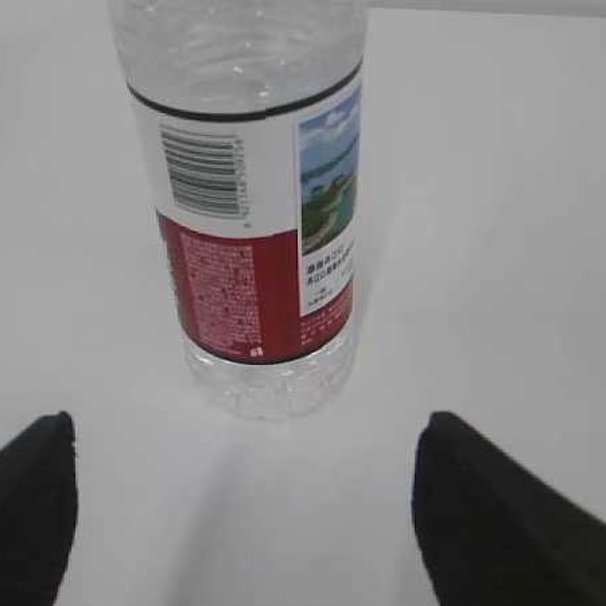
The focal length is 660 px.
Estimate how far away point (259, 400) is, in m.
0.240
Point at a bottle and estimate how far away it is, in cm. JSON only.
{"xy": [245, 86], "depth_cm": 15.8}
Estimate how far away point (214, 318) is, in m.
0.214
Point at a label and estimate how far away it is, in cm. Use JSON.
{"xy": [253, 189], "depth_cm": 17.4}
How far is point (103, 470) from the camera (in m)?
0.239
